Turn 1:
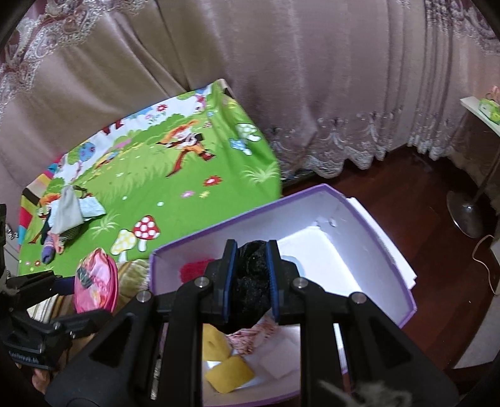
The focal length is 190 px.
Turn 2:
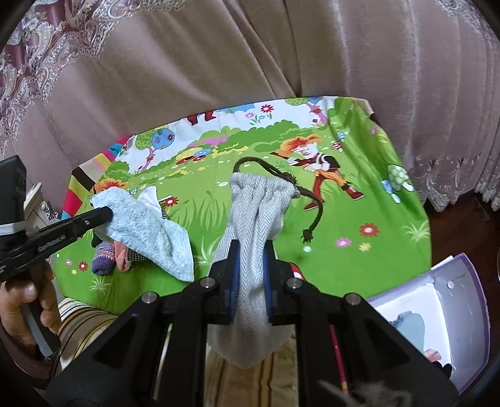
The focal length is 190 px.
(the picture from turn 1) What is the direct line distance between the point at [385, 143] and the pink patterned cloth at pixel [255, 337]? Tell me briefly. Best guess: 1193 mm.
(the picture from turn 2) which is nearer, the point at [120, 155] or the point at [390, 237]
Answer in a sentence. The point at [390, 237] is the nearer one.
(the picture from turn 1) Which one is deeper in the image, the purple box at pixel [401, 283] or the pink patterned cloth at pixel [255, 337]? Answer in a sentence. That would be the pink patterned cloth.
